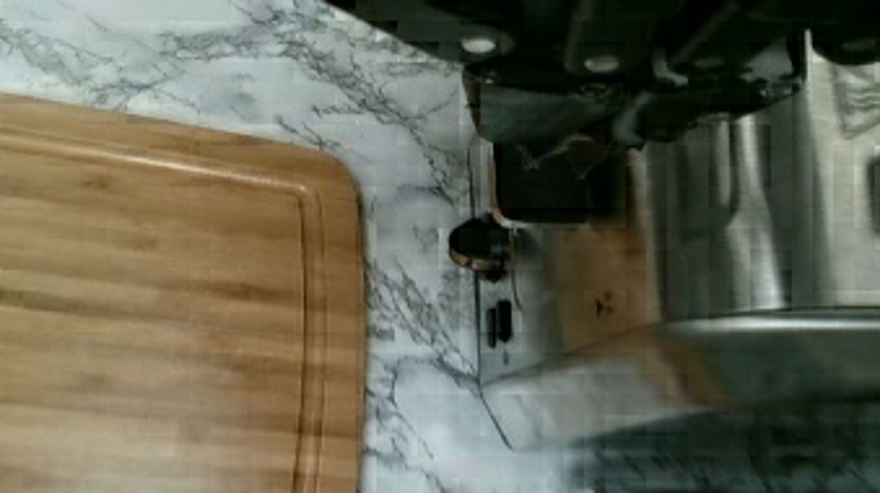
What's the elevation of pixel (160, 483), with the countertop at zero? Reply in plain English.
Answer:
Its height is 17 millimetres.
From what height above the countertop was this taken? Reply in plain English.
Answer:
It's 349 millimetres up.
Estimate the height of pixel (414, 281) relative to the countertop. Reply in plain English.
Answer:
Its height is 0 millimetres.
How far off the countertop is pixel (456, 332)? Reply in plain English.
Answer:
It's 0 millimetres up.
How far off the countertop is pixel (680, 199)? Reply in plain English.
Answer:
It's 169 millimetres up.
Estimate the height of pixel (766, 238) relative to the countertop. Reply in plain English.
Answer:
It's 181 millimetres up.
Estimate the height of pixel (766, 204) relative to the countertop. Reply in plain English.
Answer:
It's 182 millimetres up.
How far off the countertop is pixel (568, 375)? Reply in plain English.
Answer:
It's 113 millimetres up.
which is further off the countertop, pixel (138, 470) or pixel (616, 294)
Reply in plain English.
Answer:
It's pixel (616, 294).
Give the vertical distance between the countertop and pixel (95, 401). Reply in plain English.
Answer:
It's 17 millimetres up.
